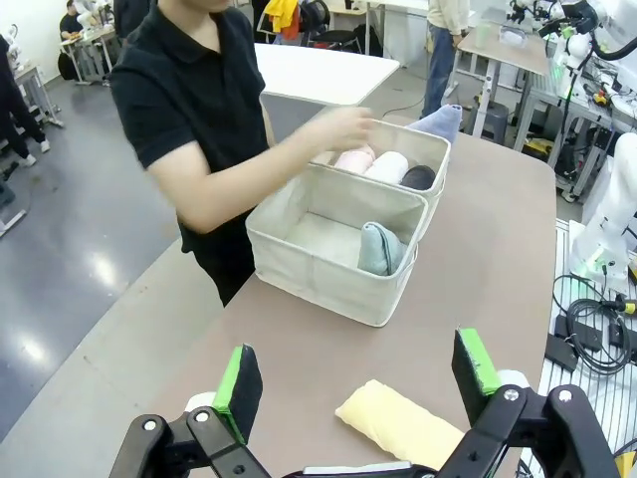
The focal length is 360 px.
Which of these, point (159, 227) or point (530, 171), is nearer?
point (530, 171)

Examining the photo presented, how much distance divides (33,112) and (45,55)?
117.2 centimetres

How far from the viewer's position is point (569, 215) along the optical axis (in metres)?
2.09

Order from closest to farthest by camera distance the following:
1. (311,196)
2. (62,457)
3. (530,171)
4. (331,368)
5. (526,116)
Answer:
1. (331,368)
2. (311,196)
3. (530,171)
4. (62,457)
5. (526,116)

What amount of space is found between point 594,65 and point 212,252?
10.507 ft

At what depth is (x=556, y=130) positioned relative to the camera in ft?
7.75

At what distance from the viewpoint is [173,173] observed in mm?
535

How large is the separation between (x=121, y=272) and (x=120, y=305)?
245 millimetres

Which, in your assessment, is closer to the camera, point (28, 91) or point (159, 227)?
point (159, 227)

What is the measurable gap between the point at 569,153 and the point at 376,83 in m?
1.84

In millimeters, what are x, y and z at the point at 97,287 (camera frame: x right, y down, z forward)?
(-1250, 248, 1780)

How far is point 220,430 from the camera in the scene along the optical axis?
85mm

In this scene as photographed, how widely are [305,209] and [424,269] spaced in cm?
29.6

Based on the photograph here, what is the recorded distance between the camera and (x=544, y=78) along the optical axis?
1944 millimetres

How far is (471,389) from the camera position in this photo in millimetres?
104

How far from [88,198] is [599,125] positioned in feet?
11.88

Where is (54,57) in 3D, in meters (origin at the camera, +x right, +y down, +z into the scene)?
(-3.740, -2.651, 3.644)

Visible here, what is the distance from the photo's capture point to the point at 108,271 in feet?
6.09

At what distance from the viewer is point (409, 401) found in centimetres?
48.5

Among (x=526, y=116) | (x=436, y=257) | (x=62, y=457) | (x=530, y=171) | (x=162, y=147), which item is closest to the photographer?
(x=162, y=147)

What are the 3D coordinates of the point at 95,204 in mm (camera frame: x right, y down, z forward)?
(-1606, -282, 2262)

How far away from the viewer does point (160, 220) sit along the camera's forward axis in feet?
7.01

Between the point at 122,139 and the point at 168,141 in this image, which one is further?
the point at 122,139
